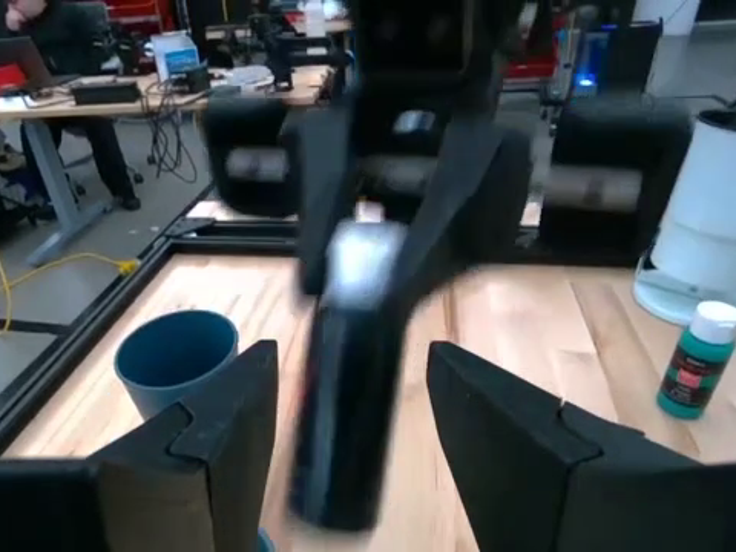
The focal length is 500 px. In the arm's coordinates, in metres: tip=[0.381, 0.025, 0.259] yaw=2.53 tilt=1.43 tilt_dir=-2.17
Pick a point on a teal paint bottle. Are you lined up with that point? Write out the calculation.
Teal paint bottle: at (707, 344)
Where the gripper would land if it went straight down: (361, 540)
Error right in the picture: about 0.277 m
Error up in the picture: about 0.218 m
Picture right, in the arm's axes = (cos(yaw), sin(yaw)) = (cos(2.53), sin(2.53)) = (-0.819, 0.574)
Picture up, in the arm's axes = (-sin(yaw), cos(yaw)) = (-0.574, -0.819)
Move = error right * picture right + error up * picture up = 0.277 * (-0.819, 0.574) + 0.218 * (-0.574, -0.819) = (-0.352, -0.020) m
Goal = tip + move = (0.381, 0.025) + (-0.352, -0.020) = (0.029, 0.005) m
Length of the move = sqrt((-0.352)^2 + (-0.020)^2) = 0.353 m
Lined up (within 0.02 m)? 0.353 >= 0.02, so no
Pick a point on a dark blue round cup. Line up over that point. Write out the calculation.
Dark blue round cup: at (181, 345)
Where the gripper would land if it went straight down: (361, 540)
Error right in the picture: about -0.120 m
Error up in the picture: about 0.226 m
Picture right, in the arm's axes = (cos(yaw), sin(yaw)) = (cos(2.53), sin(2.53)) = (-0.819, 0.574)
Picture up, in the arm's axes = (-sin(yaw), cos(yaw)) = (-0.574, -0.819)
Move = error right * picture right + error up * picture up = -0.120 * (-0.819, 0.574) + 0.226 * (-0.574, -0.819) = (-0.031, -0.254) m
Goal = tip + move = (0.381, 0.025) + (-0.031, -0.254) = (0.350, -0.229) m
Length of the move = sqrt((-0.031)^2 + (-0.254)^2) = 0.256 m
Lined up to begin with (within 0.02 m)? 0.256 >= 0.02, so no
